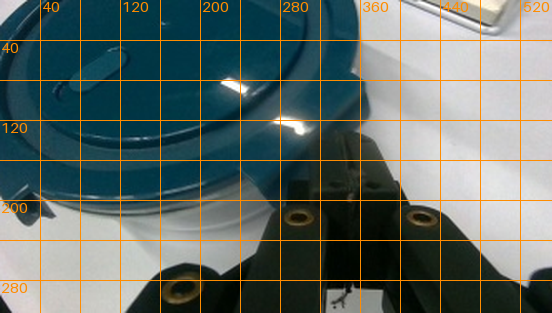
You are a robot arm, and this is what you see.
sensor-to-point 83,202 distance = 3.5 inches.
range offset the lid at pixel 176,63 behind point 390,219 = 1.7 inches.
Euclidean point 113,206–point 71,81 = 2.1 inches.
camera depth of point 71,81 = 4.6 inches.
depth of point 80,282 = 6.6 inches.
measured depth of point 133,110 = 4.0 inches.
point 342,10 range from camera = 4.8 inches.
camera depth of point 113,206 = 3.5 inches.
